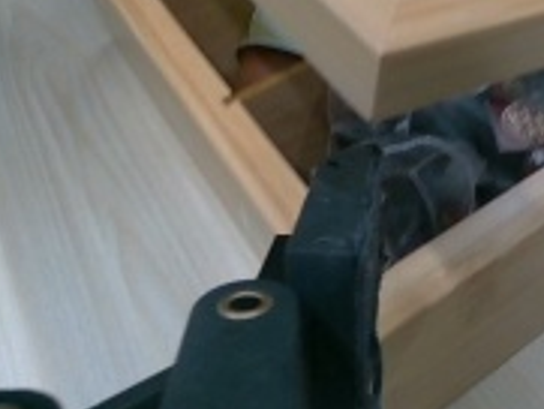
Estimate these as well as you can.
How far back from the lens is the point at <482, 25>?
About 85 mm
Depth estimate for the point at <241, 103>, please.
About 180 mm
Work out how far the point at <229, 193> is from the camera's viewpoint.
About 209 mm
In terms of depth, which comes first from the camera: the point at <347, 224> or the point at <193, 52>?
The point at <347, 224>
